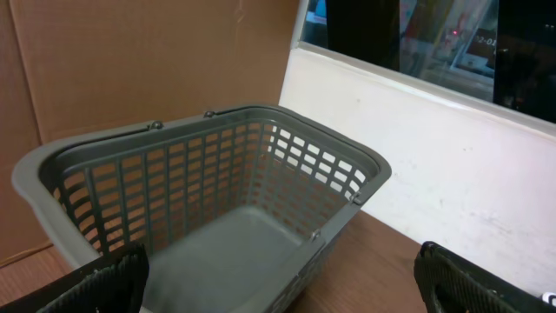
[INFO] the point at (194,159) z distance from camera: 488 millimeters
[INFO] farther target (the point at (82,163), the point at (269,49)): the point at (269,49)
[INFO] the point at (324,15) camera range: 764 millimeters
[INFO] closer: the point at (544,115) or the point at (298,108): the point at (544,115)
